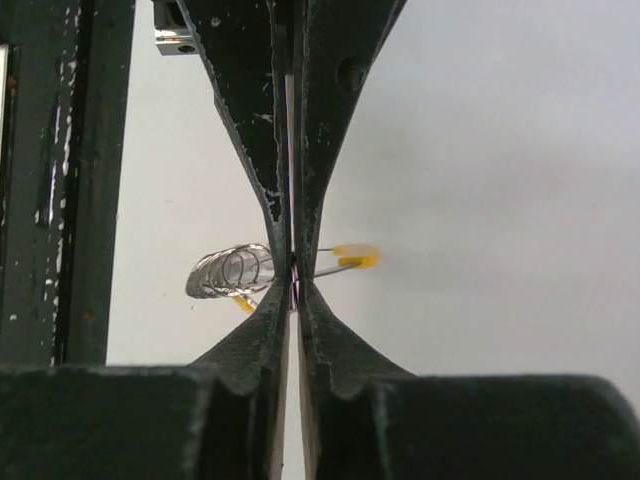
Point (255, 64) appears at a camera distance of 0.101 m.
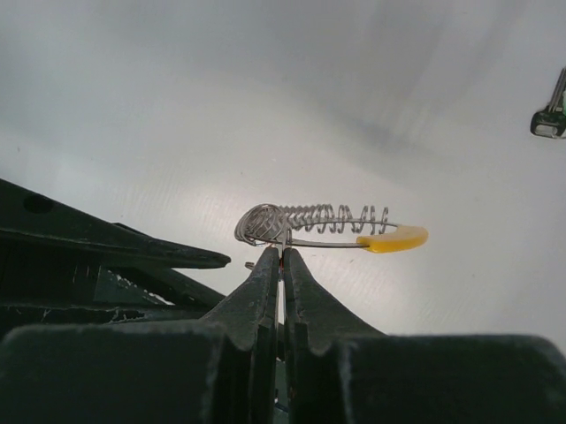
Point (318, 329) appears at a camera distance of 0.075 m.
